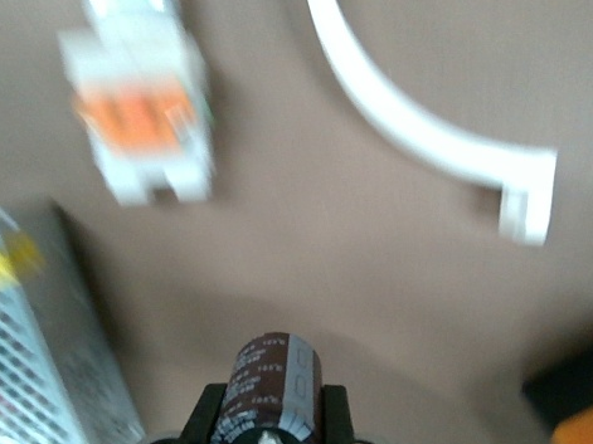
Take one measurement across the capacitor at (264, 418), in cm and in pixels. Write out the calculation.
Real size ≈ 2.7 cm
Opposite edges: (217, 420), (320, 417)
Size in pixels = √((320 − 217)² + (420 − 417)²) = 103 px
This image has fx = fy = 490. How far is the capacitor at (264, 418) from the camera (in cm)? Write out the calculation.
Depth = focal length × real size / size in pixels = 490 × 2.7 / 103 = 12.8 cm
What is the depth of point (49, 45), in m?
0.17
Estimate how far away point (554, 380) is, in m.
0.20
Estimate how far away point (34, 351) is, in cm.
15.9
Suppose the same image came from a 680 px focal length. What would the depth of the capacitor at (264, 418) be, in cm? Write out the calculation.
Depth = focal length × real size / size in pixels = 680 × 2.7 / 103 = 17.8 cm
